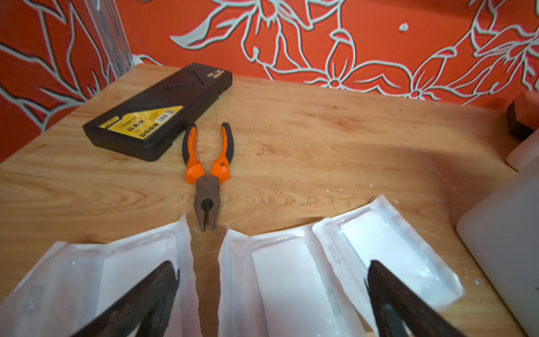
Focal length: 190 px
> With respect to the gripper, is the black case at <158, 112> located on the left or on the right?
left
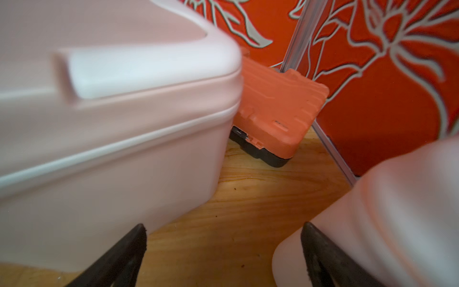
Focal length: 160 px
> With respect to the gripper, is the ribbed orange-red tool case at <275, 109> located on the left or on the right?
right
